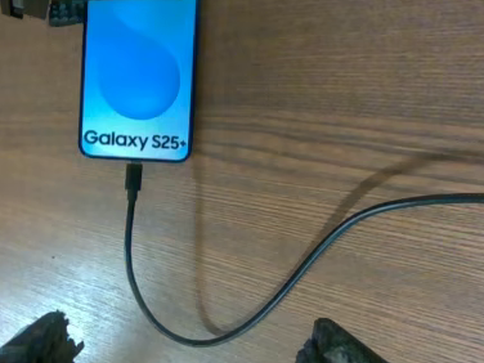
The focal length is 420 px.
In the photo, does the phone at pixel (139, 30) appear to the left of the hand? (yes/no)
yes
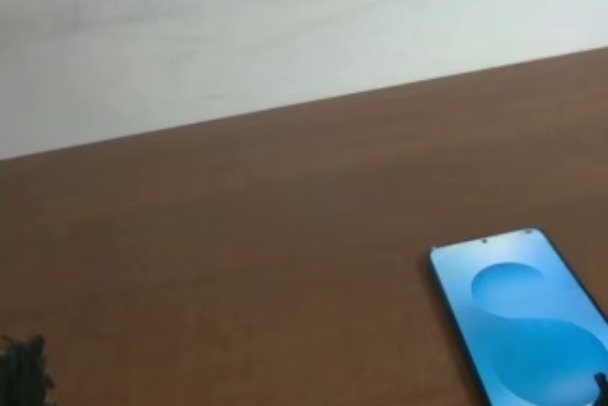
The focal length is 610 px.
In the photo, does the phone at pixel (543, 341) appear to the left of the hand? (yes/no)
no
